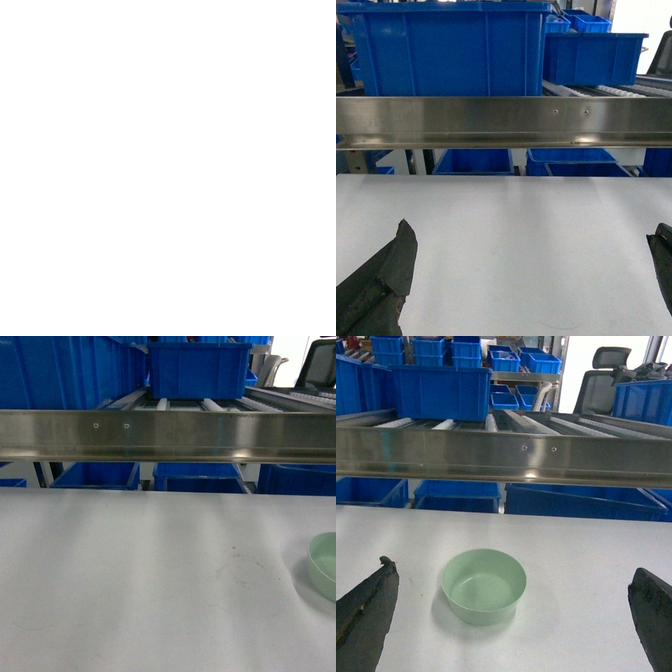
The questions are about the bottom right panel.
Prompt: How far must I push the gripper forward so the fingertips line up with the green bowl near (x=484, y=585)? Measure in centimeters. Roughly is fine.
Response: 24 centimeters.

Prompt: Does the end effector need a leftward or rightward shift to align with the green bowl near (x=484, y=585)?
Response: Left.

